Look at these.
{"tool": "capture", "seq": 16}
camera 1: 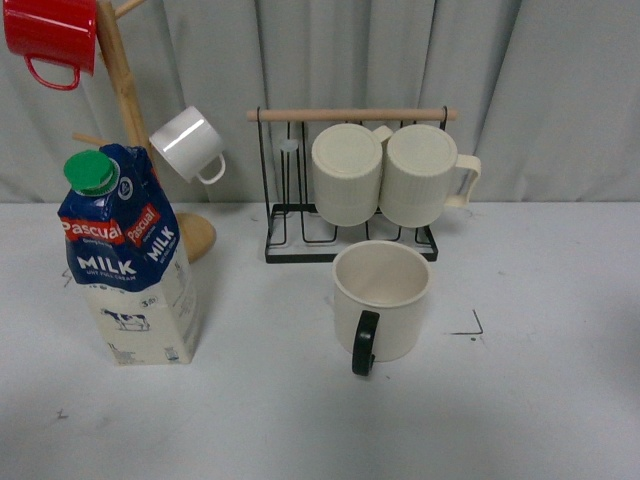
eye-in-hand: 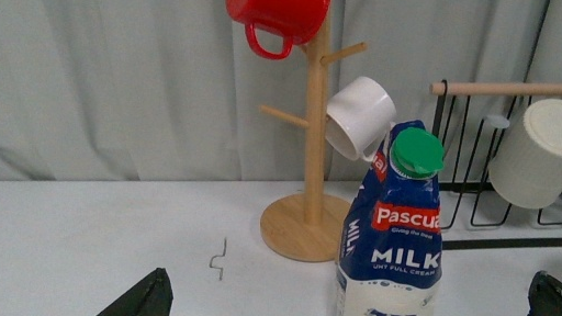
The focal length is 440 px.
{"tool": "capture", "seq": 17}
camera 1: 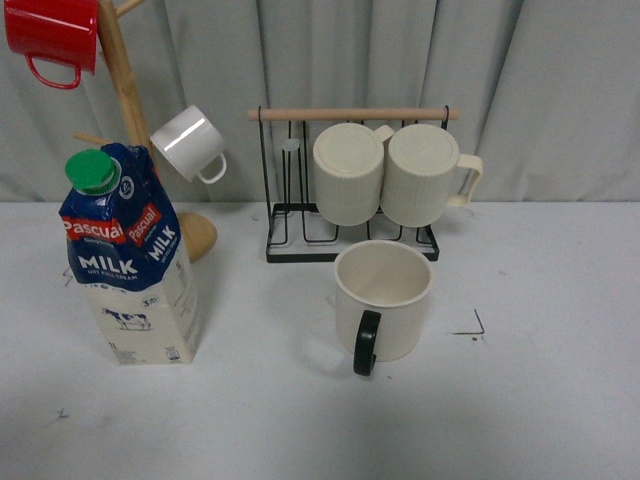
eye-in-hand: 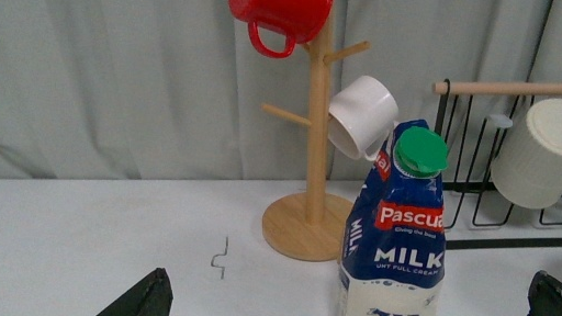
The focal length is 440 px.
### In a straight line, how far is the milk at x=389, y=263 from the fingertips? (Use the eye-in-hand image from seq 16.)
202 millimetres

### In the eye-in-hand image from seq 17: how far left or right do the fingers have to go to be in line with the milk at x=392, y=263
52 millimetres to the right

